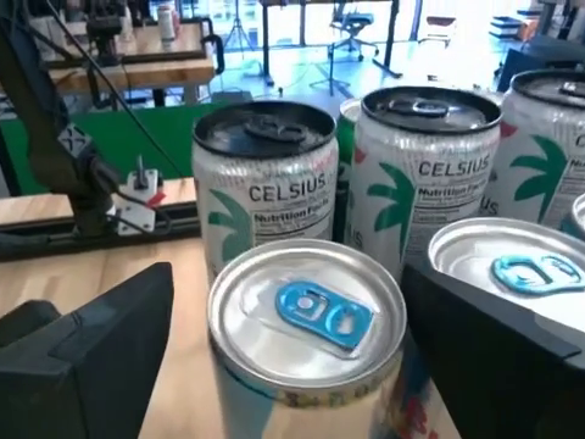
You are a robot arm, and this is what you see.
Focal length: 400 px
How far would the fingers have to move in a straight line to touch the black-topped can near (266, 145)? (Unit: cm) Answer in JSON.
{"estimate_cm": 5.7}
